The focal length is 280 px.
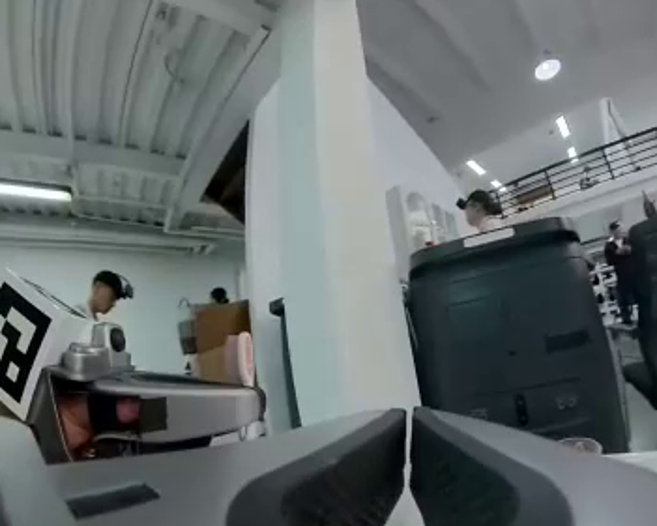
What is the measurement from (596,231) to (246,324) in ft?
18.72

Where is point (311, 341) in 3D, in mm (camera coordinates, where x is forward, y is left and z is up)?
(658, 43, -180)

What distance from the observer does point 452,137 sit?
5791 millimetres

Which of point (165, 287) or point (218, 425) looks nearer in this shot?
point (218, 425)

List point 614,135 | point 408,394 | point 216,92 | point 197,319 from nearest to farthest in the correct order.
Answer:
point 408,394 → point 197,319 → point 216,92 → point 614,135

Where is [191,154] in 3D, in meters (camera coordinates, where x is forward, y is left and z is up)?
(2.317, 1.163, 0.878)

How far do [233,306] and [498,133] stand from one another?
20.680 feet

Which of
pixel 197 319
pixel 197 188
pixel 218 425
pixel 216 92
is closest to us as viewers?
pixel 218 425

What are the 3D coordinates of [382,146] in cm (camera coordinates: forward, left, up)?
(261.8, -48.3, 113.3)

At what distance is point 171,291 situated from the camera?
3.58 m

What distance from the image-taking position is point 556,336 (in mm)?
529

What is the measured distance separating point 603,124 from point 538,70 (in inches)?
73.63

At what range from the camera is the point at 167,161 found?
8.540ft

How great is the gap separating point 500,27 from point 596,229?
13.390ft

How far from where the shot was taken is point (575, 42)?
3066mm

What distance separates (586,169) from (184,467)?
6.51 metres

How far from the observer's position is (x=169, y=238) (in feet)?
11.72

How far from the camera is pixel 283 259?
2.557ft

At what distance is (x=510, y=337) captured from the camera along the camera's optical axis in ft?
1.95

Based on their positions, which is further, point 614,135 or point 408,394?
point 614,135

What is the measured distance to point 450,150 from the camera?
19.829 ft

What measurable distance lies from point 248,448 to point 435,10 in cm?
540.7

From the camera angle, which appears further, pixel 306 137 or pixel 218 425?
pixel 306 137
